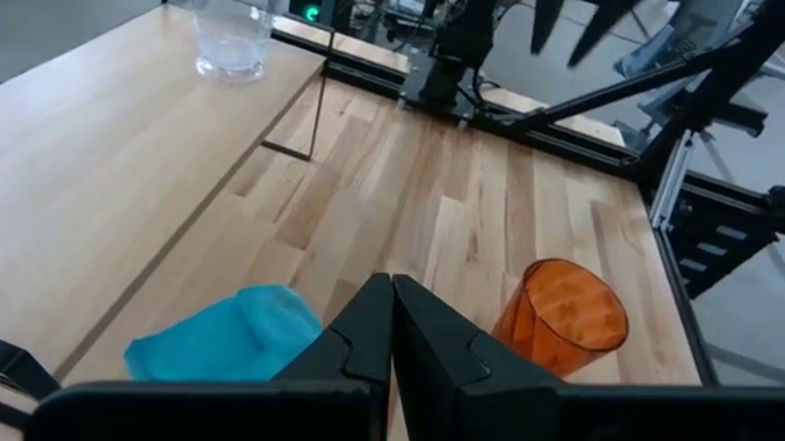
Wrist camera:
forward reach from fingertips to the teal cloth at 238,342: 21.2 centimetres.
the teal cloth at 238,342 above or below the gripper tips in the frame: Below.
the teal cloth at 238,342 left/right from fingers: 11.0 centimetres to the left.
